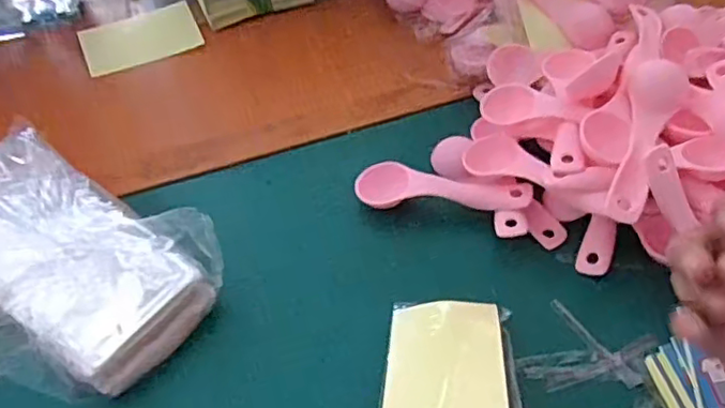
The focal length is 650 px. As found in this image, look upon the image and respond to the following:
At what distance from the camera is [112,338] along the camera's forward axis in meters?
0.359

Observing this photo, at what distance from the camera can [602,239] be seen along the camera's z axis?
15.14 inches

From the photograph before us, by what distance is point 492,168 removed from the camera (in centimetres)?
41.2

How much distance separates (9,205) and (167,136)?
120mm

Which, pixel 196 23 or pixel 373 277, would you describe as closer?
pixel 373 277

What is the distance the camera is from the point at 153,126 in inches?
19.97

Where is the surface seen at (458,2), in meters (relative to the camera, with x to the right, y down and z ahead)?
(0.082, -0.167, 0.541)

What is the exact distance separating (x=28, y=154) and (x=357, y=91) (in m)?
0.226

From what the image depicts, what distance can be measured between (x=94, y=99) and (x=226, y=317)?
246mm

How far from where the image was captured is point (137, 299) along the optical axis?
371 mm

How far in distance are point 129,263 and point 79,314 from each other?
0.036 meters

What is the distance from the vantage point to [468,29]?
49.0cm

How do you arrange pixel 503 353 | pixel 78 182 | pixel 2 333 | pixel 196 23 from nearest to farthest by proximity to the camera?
1. pixel 503 353
2. pixel 2 333
3. pixel 78 182
4. pixel 196 23

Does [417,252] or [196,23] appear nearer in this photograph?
[417,252]

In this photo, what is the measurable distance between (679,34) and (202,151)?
340 millimetres

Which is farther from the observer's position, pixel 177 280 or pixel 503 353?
pixel 177 280

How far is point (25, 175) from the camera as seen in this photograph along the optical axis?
16.77 inches

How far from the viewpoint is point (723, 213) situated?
24.8 cm

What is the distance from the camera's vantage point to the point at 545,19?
1.562 ft

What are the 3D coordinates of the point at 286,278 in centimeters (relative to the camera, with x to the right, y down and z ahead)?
(-4.6, 4.7, 40.6)

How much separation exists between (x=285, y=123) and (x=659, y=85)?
0.260 meters

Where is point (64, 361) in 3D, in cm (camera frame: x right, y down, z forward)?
(-15.2, 8.2, 34.9)

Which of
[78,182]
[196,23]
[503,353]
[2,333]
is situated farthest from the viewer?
[196,23]
